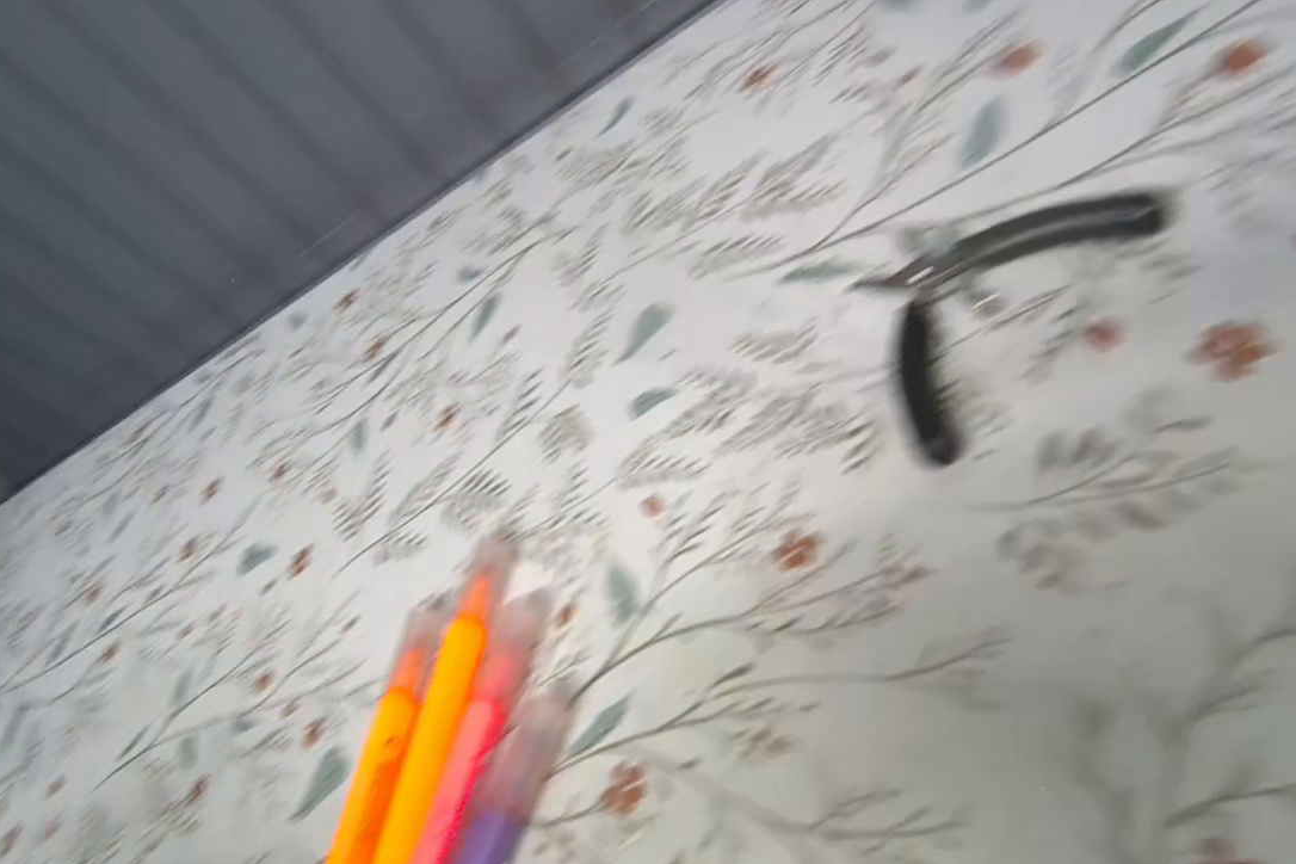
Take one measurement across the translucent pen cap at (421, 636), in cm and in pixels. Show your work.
True size: about 4.0 cm
Edges: (402, 693), (434, 600)
Size in pixels = sqrt((434 - 402)^2 + (693 - 600)^2) = 98 px
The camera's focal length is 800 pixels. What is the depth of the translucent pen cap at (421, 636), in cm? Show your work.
Depth = focal length * true size / size in pixels = 800 * 4.0 / 98 = 32.7 cm
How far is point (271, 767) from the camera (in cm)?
35.8
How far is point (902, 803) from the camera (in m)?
0.208
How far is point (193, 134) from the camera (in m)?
0.546
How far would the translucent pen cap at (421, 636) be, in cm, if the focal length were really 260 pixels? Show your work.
Depth = focal length * true size / size in pixels = 260 * 4.0 / 98 = 10.6 cm
